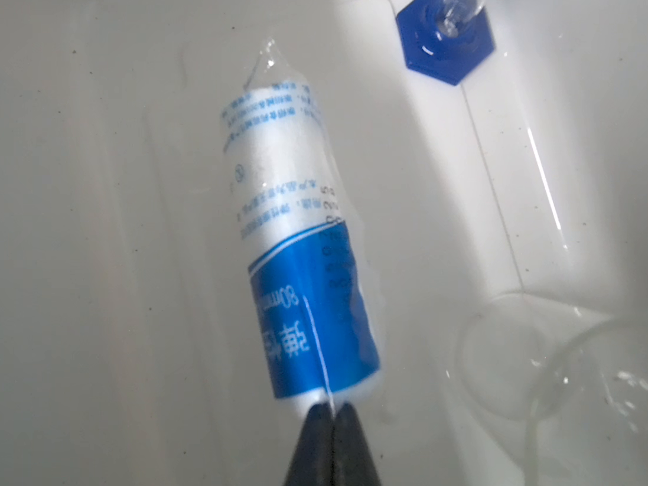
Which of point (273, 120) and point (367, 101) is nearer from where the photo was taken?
point (273, 120)

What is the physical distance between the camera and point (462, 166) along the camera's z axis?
0.554ft

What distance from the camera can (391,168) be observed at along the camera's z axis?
16.8 centimetres

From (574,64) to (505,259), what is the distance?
0.250 ft

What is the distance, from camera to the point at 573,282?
16.9 cm

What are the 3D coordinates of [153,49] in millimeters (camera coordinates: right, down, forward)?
(-74, -79, 167)

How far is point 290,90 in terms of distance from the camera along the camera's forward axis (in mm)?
106

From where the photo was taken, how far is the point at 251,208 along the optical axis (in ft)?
0.345

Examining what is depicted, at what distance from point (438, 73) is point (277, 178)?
0.341ft

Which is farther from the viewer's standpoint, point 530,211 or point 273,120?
point 530,211

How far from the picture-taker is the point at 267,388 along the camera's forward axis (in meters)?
0.168

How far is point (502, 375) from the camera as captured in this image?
16.7cm

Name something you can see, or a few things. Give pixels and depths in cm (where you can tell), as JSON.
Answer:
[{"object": "clear vessel", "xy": [646, 436]}, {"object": "bottle", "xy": [295, 245], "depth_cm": 9.9}]

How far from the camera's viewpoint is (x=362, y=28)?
0.168m

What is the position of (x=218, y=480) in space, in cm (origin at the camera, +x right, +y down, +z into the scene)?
(-4.1, 8.6, 16.7)

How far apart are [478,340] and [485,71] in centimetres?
10.9

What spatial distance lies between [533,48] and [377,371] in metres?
0.139

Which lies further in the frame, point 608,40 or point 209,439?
point 209,439
